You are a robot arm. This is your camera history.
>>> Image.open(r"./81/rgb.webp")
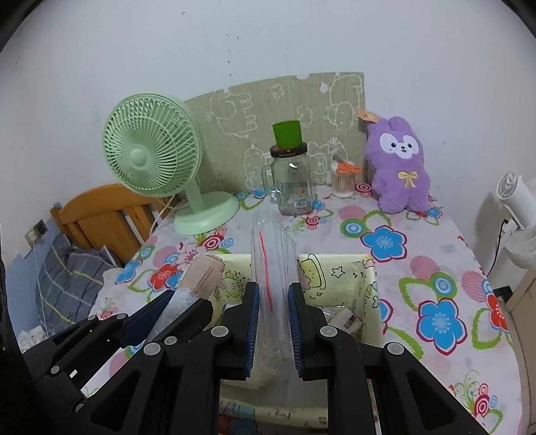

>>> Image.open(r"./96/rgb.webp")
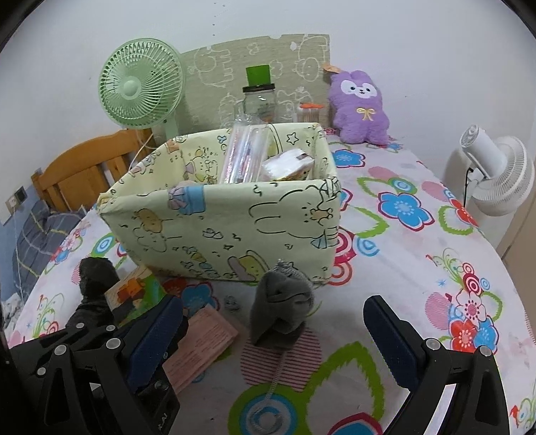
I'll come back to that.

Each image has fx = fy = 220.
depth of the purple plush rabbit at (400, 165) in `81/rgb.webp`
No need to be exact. 0.37 metres
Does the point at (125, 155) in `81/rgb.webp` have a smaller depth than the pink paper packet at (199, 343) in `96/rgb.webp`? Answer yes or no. No
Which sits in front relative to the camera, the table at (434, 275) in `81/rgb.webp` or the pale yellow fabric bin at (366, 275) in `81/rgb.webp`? The pale yellow fabric bin
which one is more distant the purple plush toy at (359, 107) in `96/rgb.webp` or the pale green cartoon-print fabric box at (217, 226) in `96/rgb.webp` The purple plush toy
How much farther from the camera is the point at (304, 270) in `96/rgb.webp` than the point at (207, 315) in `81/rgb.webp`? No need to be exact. 0.03 metres
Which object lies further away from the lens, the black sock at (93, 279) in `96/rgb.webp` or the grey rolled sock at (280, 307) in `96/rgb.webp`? The black sock
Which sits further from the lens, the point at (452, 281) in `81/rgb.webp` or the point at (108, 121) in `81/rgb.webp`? The point at (108, 121) in `81/rgb.webp`
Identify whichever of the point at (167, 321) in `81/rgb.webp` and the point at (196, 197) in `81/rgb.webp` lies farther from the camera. The point at (196, 197) in `81/rgb.webp`
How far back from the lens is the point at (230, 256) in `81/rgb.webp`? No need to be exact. 0.23 metres
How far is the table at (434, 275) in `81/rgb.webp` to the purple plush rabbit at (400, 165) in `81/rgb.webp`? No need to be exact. 0.22 metres
